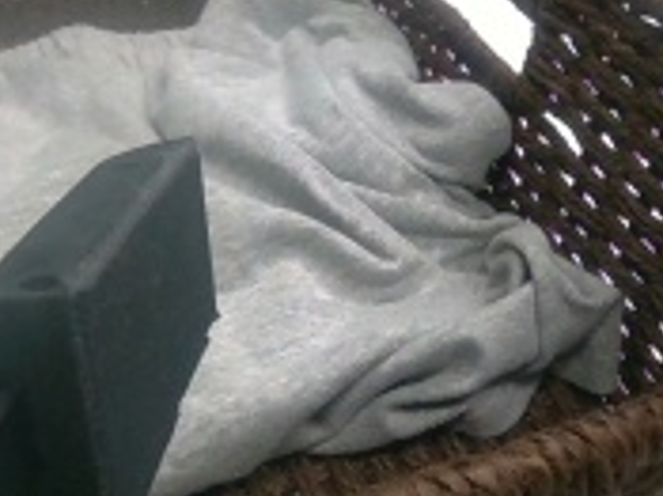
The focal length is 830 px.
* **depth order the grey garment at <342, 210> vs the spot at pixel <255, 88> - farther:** the spot at pixel <255, 88>
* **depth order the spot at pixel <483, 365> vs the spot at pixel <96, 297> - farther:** the spot at pixel <483, 365>
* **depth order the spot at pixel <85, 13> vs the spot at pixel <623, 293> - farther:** the spot at pixel <85, 13>
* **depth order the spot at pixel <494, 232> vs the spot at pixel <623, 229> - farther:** the spot at pixel <494, 232>
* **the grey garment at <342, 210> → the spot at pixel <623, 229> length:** 3 inches
